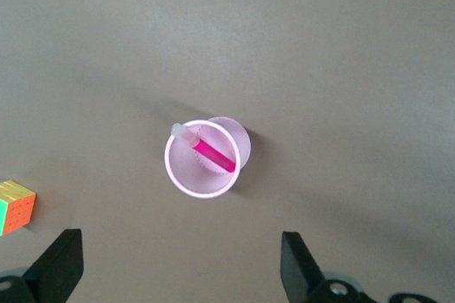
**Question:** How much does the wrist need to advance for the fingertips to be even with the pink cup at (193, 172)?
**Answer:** The forward offset of the pink cup at (193, 172) from the gripper's fingertips along the approach axis is 0.28 m.

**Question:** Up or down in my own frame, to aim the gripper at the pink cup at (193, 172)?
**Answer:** For pointing at the pink cup at (193, 172), the required vertical shift in gripper coordinates is down.

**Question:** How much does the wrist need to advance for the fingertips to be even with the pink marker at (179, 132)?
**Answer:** The forward offset of the pink marker at (179, 132) from the gripper's fingertips along the approach axis is 0.21 m.

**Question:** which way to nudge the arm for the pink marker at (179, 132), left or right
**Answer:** For alignment with the pink marker at (179, 132), the direction of travel is left.

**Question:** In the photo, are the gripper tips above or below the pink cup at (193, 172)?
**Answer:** In the photo, the gripper tips are below the pink cup at (193, 172).

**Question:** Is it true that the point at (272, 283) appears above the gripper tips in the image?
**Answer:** Nope.

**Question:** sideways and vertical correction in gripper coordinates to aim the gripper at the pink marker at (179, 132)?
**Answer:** To line the gripper up with the pink marker at (179, 132) in its own frame, it should move 0.02 m left and 0.03 m up.

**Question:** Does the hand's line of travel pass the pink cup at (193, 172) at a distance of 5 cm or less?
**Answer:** Yep.

